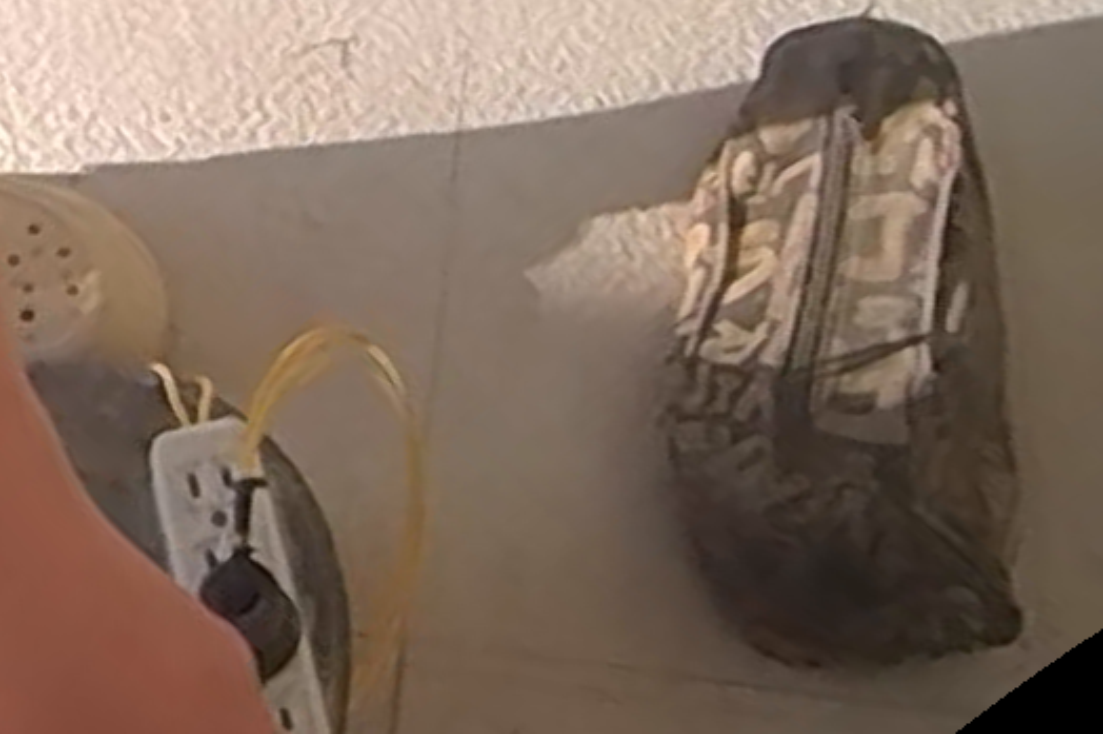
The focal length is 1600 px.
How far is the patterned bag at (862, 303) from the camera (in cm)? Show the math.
Edge pixels: (805, 25), (862, 667)
Real span ≈ 29.4 cm
Span in pixels = √((862 - 805)² + (667 - 25)²) = 645 px
Distance from the camera = focal length · real span / span in pixels = 1600 · 29.4 / 645 = 72.9 cm
